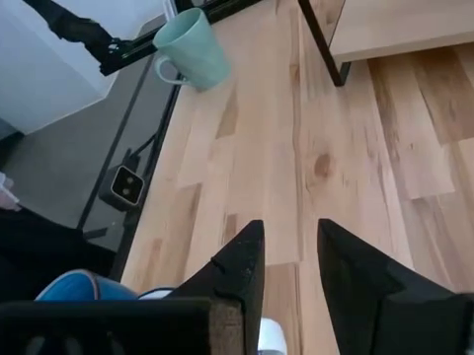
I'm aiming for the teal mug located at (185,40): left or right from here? My answer: left.
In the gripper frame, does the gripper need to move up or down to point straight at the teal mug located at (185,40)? The gripper should go up.
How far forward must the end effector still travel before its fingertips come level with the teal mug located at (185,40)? 0.40 m forward.
